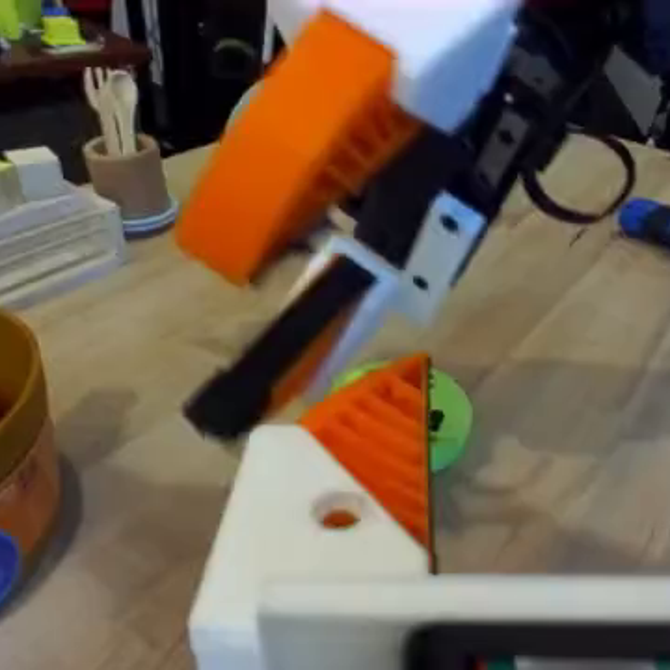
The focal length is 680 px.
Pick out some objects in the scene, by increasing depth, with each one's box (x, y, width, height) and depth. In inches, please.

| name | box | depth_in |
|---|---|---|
| green round disc | [331, 361, 142, 112] | 15.4 |
| wooden block | [6, 147, 63, 54] | 19.6 |
| small wooden cup | [84, 134, 87, 87] | 22.1 |
| blue round coaster | [123, 199, 56, 39] | 22.6 |

